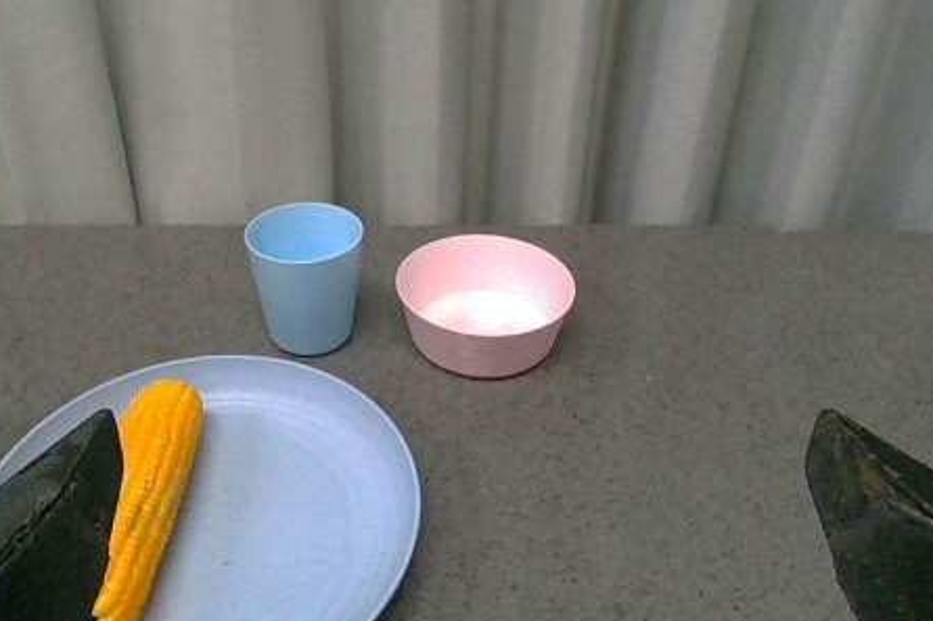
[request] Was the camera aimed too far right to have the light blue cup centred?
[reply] yes
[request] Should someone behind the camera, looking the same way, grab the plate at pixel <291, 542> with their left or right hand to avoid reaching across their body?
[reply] left
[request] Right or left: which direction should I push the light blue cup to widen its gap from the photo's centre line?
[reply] left
